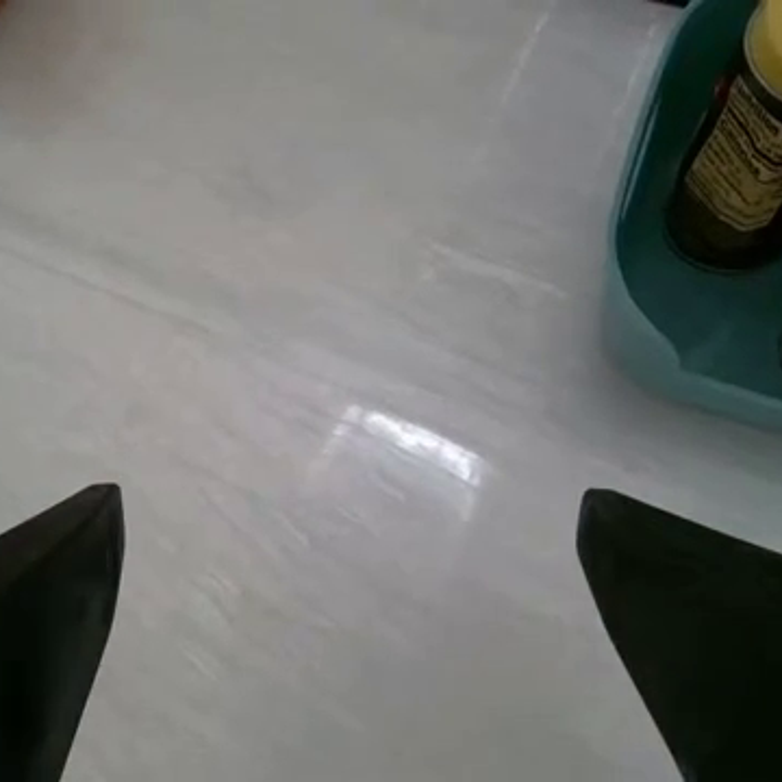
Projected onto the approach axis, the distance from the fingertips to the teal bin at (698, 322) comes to 0.17 m.
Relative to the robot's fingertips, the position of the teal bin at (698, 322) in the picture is higher.
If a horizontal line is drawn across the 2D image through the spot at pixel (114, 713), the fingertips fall above it.
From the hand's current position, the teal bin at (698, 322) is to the right.
